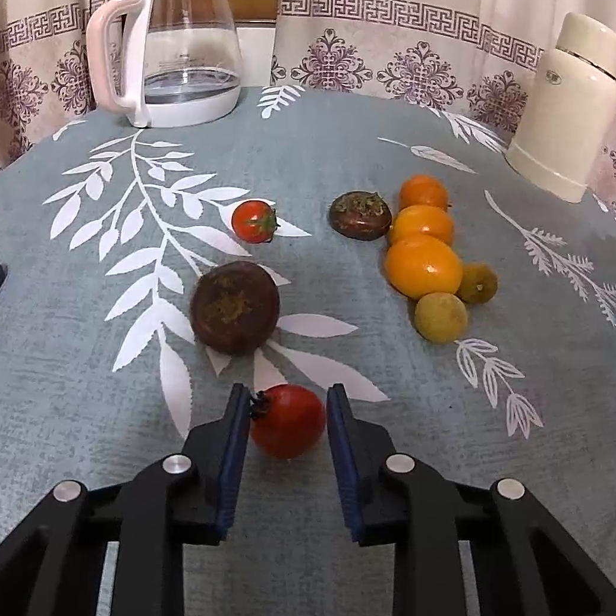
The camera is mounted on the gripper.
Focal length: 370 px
Edge to edge, the small tomato @ (254, 220) spans 28 millimetres.
Of the dark round fruit and the small tomato @ (254, 220), the one nearer the lens is the dark round fruit.
When the red tomato @ (288, 421) and the cream thermos are compared by camera distance, the farther is the cream thermos.
